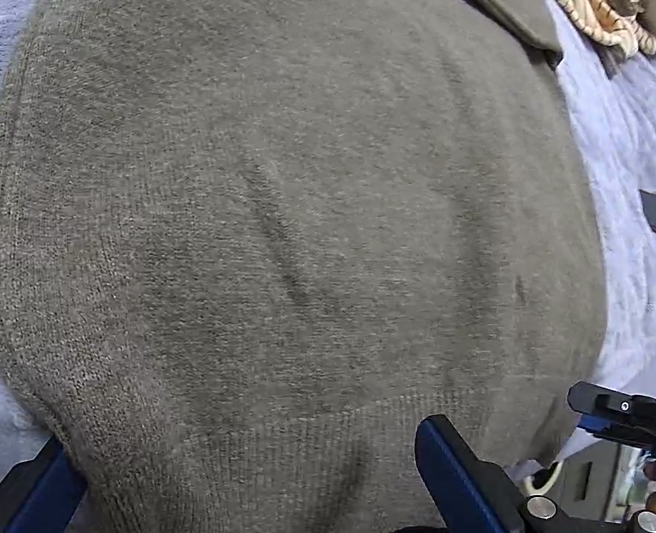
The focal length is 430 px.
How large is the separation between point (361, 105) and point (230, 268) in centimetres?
9.1

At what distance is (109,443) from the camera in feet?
0.265

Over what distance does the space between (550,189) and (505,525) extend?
0.829 ft

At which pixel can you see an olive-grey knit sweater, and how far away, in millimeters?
[290, 175], 130 millimeters

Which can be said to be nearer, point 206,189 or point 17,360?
point 17,360

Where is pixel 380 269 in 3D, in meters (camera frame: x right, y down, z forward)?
(0.018, 0.001, 0.143)

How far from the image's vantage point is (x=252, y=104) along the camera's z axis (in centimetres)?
12.9

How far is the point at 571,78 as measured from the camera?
1.345 feet

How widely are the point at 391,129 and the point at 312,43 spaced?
4.7 centimetres

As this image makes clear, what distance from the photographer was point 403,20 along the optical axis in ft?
0.654

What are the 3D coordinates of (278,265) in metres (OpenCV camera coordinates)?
(-0.014, 0.000, 0.120)

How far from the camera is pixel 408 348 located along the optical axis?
148 millimetres

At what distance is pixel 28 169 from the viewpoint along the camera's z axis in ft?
0.273

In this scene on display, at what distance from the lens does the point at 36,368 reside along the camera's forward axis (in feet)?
0.245

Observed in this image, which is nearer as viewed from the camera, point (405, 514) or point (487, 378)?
point (405, 514)

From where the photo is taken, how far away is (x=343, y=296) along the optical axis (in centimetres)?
13.2

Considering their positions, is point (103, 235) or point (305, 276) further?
point (305, 276)

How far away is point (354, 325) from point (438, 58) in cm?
16.1
